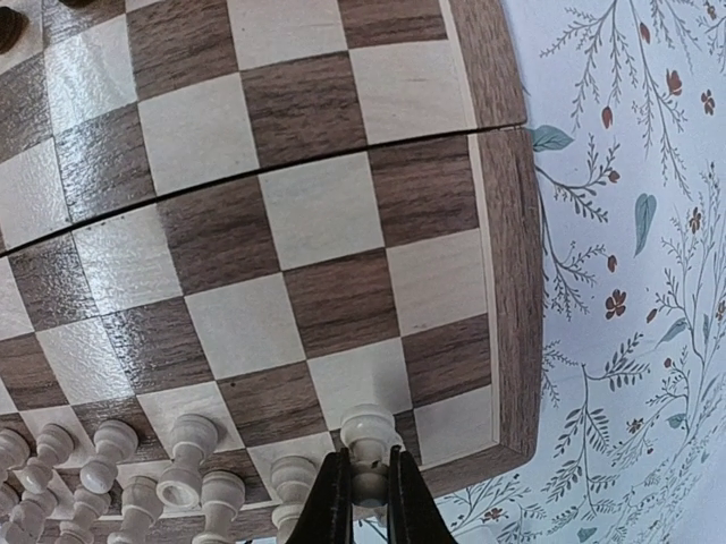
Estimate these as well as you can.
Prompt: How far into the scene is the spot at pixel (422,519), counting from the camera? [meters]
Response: About 0.062 m from the camera.

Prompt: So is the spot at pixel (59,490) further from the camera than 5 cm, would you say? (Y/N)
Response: Y.

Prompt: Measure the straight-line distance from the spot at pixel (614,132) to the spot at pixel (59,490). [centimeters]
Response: Close to 29.9 cm.

